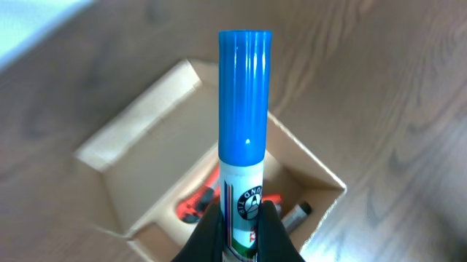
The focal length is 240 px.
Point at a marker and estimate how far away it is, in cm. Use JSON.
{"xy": [244, 44], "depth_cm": 6.3}
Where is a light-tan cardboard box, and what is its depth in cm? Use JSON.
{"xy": [147, 160], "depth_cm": 29.4}
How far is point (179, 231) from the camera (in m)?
0.32
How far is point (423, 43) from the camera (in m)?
0.45
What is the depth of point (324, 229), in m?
0.34
